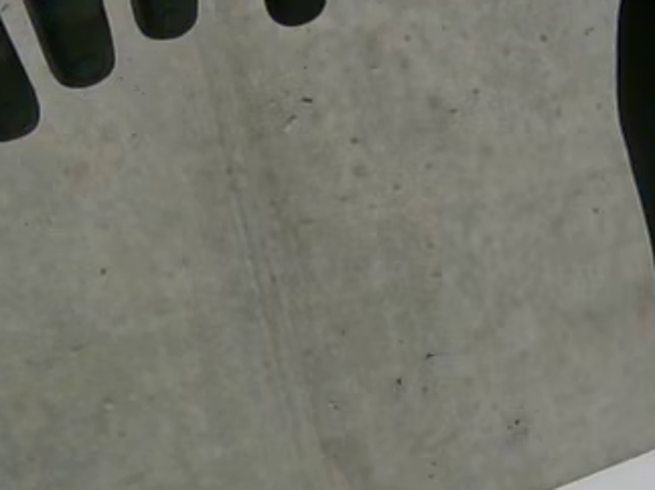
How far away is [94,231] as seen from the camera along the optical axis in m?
0.662

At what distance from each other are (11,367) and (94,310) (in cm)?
8.0

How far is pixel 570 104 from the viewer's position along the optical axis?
0.831 m

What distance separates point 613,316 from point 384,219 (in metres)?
0.276

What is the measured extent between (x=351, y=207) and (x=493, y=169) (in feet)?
0.514

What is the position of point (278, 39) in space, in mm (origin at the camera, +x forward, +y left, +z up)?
(729, 44, 184)

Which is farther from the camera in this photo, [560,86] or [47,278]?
[560,86]

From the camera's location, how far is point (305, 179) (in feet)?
2.391

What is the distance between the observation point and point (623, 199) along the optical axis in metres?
0.846

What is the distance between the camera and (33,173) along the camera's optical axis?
649 mm

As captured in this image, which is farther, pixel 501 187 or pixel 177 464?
pixel 501 187

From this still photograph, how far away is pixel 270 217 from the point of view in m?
0.715

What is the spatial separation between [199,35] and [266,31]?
0.061m

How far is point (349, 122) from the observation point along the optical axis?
0.748m

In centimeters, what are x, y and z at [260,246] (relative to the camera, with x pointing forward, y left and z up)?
(71.0, 6.0, -0.2)

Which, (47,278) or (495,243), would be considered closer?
(47,278)

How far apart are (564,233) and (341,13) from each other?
31.3cm

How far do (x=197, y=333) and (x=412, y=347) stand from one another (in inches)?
8.09

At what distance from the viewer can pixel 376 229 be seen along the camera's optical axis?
749 millimetres

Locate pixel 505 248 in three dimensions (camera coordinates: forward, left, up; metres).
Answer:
(0.794, -0.176, -0.004)

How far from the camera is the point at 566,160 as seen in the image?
2.706ft
